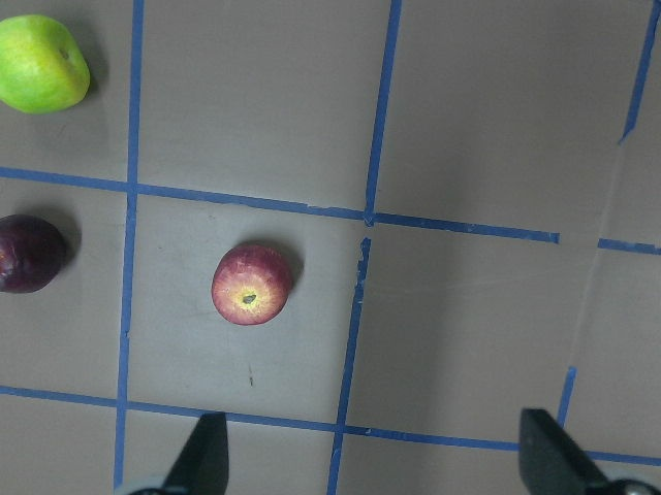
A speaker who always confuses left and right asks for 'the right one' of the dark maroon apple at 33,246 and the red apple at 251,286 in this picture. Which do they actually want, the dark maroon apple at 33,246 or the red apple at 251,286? the dark maroon apple
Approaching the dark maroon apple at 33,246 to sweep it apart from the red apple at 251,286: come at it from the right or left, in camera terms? right
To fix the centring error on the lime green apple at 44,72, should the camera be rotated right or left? left
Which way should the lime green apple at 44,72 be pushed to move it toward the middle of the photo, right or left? right
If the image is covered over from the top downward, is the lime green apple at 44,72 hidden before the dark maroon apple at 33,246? yes
